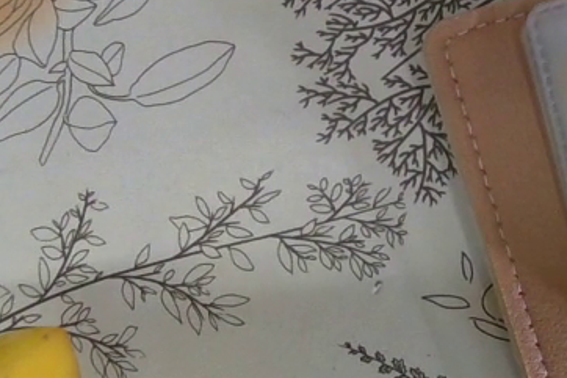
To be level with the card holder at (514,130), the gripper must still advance 0.020 metres.
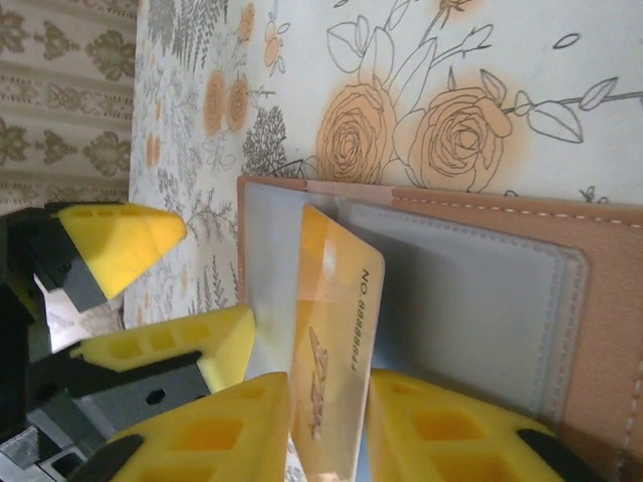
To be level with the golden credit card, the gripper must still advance 0.015 metres.
